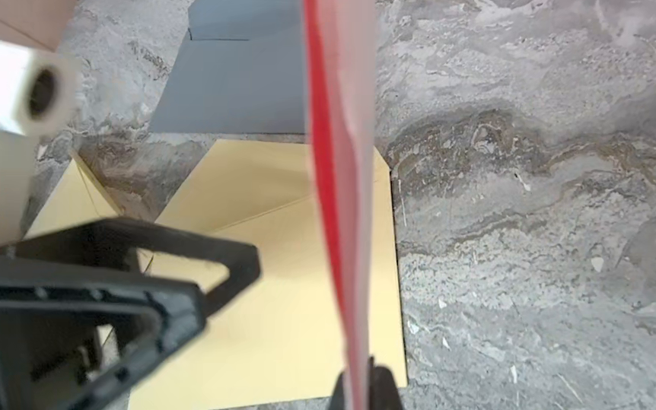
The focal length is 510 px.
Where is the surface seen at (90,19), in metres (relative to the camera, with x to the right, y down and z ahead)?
(-0.332, -0.247, 0.714)

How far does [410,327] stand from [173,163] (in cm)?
27.8

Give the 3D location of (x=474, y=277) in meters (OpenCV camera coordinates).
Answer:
(0.076, 0.033, 0.266)

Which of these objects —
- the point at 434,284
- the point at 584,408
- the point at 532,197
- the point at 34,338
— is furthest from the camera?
the point at 434,284

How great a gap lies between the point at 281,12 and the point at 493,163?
9.79 inches

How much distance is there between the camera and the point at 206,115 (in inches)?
18.07

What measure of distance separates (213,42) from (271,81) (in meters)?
0.11

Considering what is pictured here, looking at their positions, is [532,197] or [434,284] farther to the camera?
[434,284]

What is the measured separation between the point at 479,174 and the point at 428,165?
0.109 ft

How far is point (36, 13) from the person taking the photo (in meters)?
0.76

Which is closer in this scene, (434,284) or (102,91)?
(434,284)

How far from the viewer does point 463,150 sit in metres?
0.29

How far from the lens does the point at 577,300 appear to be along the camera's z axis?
232 millimetres

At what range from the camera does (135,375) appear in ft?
0.59

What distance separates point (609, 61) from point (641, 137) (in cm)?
4.4

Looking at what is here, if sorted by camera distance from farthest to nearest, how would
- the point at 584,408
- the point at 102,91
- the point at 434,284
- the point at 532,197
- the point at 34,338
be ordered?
the point at 102,91 > the point at 434,284 > the point at 532,197 > the point at 584,408 > the point at 34,338

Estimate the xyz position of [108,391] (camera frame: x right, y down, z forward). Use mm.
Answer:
(-68, 52, 179)

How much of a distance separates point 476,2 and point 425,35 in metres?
0.04

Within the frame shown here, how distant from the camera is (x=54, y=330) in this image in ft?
0.64

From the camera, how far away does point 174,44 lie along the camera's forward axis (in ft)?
1.78

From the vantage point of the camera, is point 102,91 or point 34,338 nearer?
point 34,338

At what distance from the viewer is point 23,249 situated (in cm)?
19.6

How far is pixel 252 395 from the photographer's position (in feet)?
1.10
